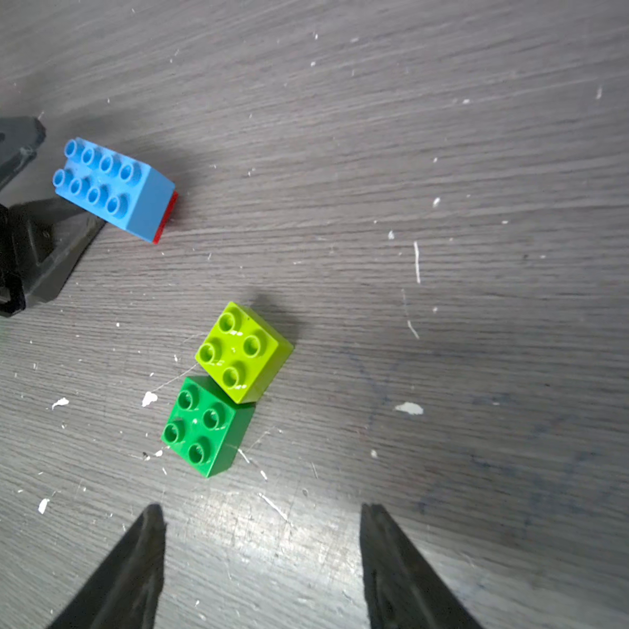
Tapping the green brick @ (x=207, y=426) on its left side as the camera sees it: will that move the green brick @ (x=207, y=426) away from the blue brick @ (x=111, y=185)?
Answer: yes
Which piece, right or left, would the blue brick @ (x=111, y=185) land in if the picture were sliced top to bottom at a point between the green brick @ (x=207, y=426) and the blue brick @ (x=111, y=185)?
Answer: left
